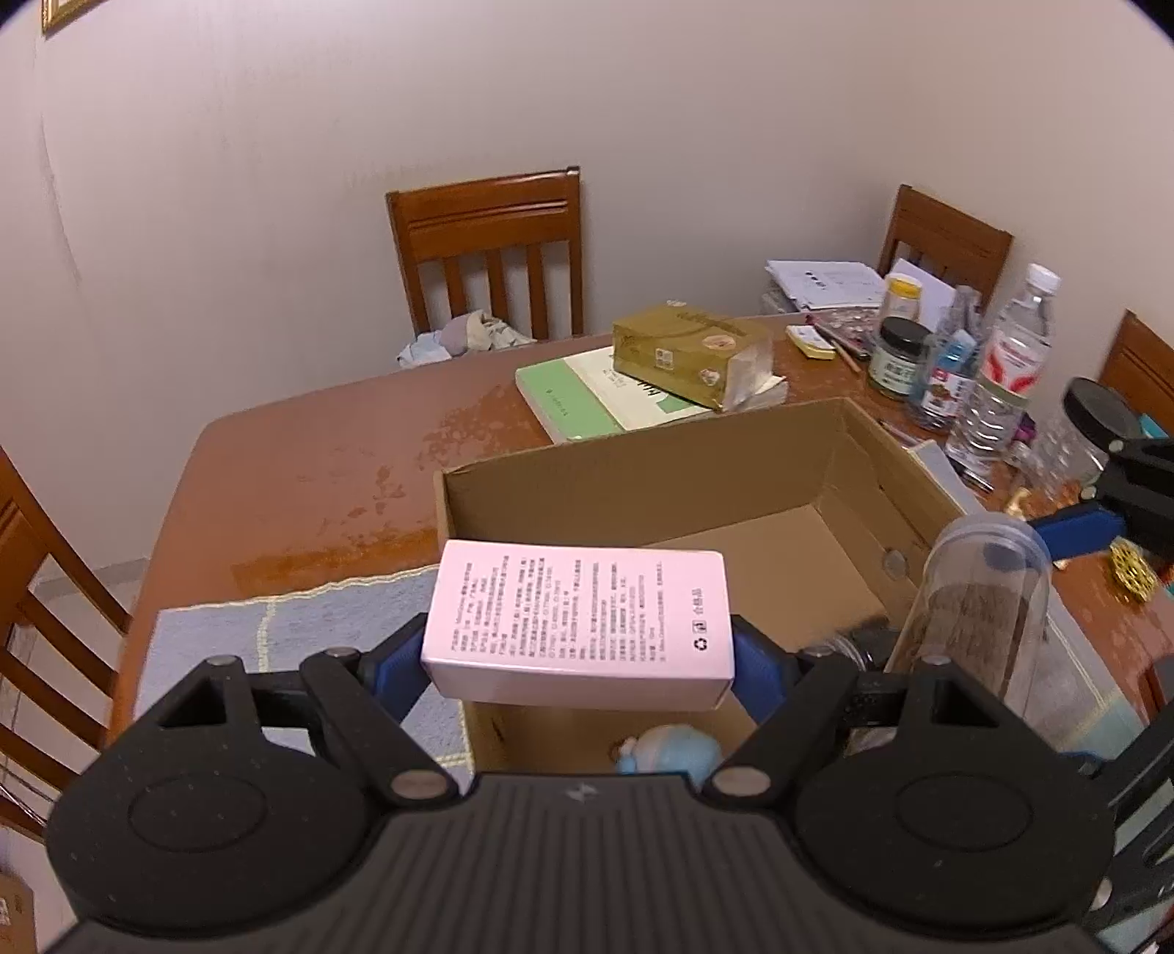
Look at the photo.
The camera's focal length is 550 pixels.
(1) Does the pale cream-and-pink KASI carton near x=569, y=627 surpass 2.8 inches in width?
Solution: No.
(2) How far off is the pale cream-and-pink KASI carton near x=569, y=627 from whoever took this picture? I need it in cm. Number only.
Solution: 13.2
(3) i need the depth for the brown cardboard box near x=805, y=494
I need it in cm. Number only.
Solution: 41.4
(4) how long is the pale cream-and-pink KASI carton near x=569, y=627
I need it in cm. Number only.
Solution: 7.6
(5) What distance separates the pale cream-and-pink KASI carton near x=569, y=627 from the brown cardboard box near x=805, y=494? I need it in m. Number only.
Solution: 0.337
